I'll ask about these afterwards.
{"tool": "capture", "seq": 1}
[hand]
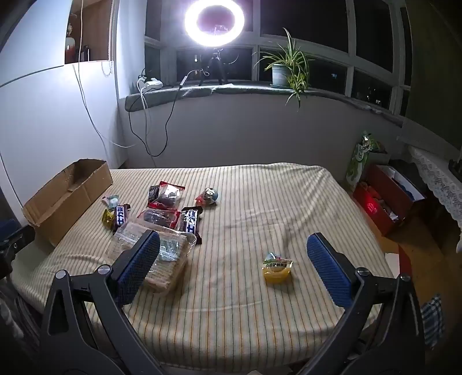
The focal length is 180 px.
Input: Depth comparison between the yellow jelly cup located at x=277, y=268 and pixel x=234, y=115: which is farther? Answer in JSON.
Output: {"value": "pixel x=234, y=115"}
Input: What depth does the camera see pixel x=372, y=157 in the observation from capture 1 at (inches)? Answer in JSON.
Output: {"value_in": 25.8}
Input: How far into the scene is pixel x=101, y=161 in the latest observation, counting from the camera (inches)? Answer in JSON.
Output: {"value_in": 14.9}
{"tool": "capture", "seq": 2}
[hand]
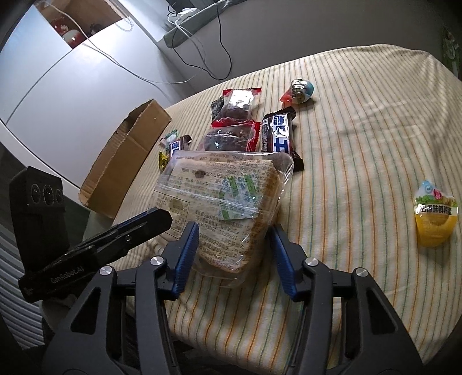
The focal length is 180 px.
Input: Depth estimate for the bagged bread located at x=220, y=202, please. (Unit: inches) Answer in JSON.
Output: {"value_in": 4.7}
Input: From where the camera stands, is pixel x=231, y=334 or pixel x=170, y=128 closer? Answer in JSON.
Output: {"value": "pixel x=231, y=334"}
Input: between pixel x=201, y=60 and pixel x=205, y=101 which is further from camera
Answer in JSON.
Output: {"value": "pixel x=201, y=60"}
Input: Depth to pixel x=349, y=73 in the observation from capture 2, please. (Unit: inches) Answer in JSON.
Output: {"value_in": 6.6}
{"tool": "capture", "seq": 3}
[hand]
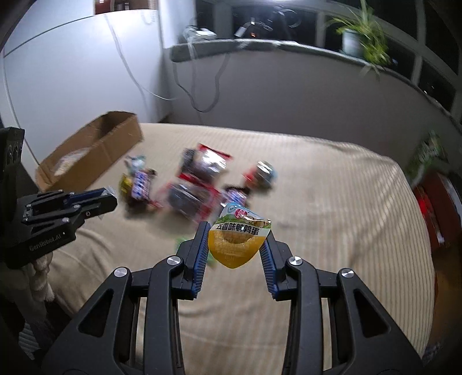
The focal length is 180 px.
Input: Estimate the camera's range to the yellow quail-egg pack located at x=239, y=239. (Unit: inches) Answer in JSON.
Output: {"value_in": 3.9}
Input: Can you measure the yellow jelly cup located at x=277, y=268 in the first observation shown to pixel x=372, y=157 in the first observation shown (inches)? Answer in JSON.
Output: {"value_in": 31.3}
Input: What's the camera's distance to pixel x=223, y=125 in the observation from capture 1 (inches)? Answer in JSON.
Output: {"value_in": 28.4}
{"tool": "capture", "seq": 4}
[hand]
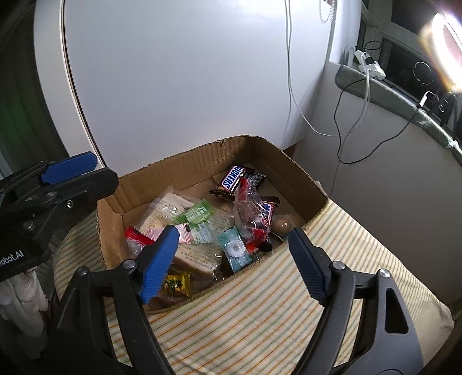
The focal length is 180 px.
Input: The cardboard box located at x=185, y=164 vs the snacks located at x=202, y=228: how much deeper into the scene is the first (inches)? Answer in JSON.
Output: {"value_in": 2.3}
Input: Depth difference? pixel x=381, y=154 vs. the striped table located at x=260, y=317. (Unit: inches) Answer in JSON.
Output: {"value_in": 9.5}
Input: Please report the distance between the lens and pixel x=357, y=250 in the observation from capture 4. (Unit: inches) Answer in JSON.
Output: {"value_in": 8.1}
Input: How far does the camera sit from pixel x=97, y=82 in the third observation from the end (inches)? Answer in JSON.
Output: {"value_in": 14.5}
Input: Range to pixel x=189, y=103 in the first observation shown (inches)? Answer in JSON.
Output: {"value_in": 26.4}
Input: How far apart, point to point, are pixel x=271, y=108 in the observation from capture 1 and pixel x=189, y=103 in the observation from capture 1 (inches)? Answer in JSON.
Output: {"value_in": 13.3}
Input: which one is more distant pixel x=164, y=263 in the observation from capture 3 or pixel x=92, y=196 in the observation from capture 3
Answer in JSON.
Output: {"value": "pixel x=92, y=196 in the observation from capture 3"}
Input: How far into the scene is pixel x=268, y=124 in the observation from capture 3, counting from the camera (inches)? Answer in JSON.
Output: {"value_in": 26.3}
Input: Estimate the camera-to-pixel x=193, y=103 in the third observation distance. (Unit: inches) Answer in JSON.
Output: {"value_in": 27.4}
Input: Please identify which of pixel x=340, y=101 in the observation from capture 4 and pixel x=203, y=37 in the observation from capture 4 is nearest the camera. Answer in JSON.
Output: {"value": "pixel x=203, y=37 in the observation from capture 4"}
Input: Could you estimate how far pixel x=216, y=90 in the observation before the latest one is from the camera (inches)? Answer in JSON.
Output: {"value_in": 25.0}
